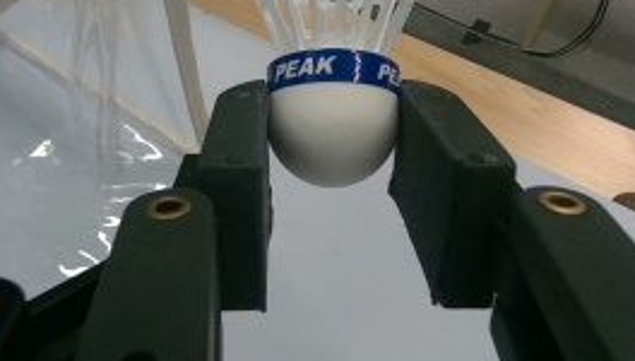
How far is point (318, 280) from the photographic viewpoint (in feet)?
0.924

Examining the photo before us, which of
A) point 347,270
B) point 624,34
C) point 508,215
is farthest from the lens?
point 624,34

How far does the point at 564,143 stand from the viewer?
0.388 metres

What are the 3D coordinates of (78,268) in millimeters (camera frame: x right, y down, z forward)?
(-124, 45, 270)

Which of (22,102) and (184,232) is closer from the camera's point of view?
(184,232)

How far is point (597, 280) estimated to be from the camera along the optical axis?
6.1 cm

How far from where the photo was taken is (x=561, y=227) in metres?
0.070

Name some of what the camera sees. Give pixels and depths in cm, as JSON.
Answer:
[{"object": "shuttlecock", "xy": [333, 54], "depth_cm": 10.0}]

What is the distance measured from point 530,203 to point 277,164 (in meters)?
0.254

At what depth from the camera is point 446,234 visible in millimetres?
81

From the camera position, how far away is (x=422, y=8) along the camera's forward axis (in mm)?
1667

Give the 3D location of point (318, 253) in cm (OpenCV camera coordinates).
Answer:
(0.0, 4.0, 29.1)

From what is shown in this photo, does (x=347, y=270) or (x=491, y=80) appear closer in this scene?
(x=347, y=270)

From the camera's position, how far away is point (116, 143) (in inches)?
12.63

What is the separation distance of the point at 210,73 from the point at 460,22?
1435mm

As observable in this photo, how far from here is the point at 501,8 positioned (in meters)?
1.699

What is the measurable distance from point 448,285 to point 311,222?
21.9 centimetres

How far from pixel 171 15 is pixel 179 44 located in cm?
1.7
